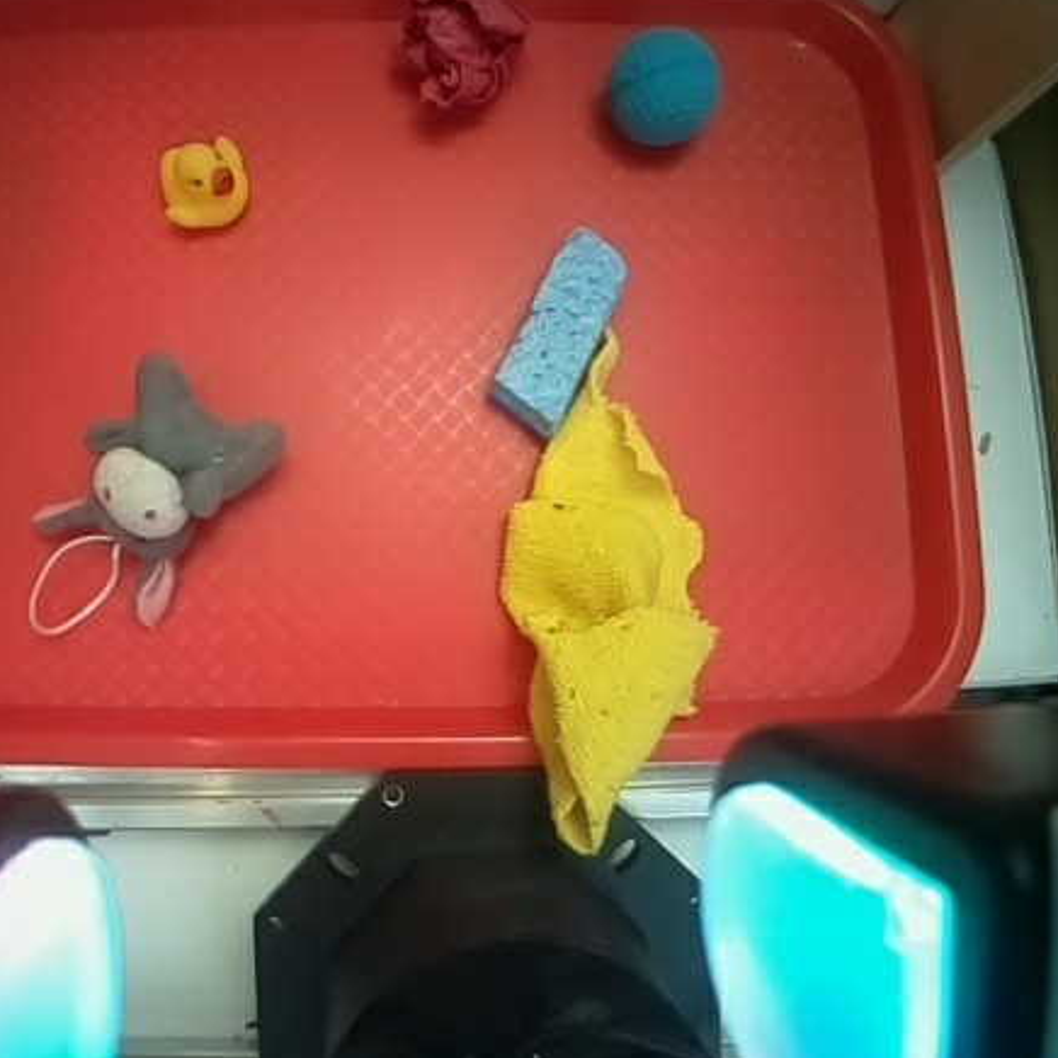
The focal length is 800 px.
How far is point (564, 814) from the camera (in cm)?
25.9
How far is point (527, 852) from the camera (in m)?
0.273
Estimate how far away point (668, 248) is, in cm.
31.5
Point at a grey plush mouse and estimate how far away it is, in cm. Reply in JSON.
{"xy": [156, 476], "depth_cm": 27.1}
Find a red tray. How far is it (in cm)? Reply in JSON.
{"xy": [360, 629], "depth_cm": 30.1}
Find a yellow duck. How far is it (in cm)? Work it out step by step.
Location: (207, 180)
Edge pixels: (195, 141), (213, 229)
Span in pixels = √((213 - 195)² + (229 - 141)²) = 90 px
True span ≈ 3.4 cm
Distance from the camera = focal length × true span / span in pixels = 800 × 3.4 / 90 = 30.2 cm
